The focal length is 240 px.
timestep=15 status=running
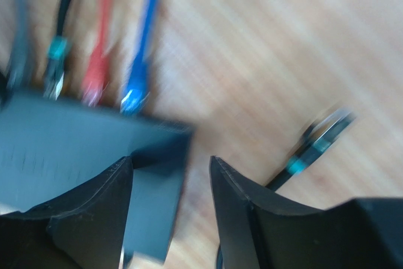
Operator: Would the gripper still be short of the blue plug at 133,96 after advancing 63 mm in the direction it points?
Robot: No
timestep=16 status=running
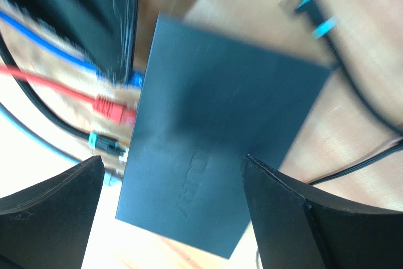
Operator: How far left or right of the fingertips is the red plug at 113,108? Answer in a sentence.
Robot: The side offset from the fingertips to the red plug at 113,108 works out to 42 mm to the left.
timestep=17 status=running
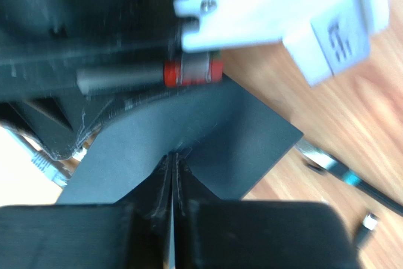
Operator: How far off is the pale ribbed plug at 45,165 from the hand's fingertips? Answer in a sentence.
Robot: The pale ribbed plug at 45,165 lies roughly 109 mm from the fingertips.
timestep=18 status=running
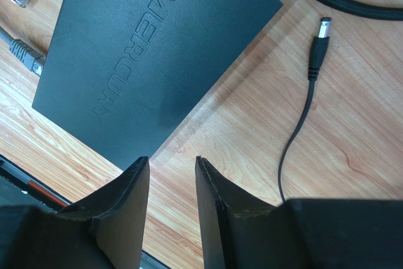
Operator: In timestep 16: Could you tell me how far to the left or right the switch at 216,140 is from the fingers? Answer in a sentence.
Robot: The sideways correction needed to align the end effector with the switch at 216,140 is 30 mm to the right.
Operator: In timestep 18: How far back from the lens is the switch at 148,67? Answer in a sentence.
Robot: The estimated depth of the switch at 148,67 from the camera is 146 mm.
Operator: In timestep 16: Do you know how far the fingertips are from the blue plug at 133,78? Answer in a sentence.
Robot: The distance from the fingertips to the blue plug at 133,78 is 57 mm.
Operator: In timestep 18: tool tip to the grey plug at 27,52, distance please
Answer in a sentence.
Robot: The distance from the fingertips to the grey plug at 27,52 is 135 mm.
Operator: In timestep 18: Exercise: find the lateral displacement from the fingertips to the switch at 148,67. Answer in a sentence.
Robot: To line the gripper up with the switch at 148,67, it needs to move 13 mm to the left.
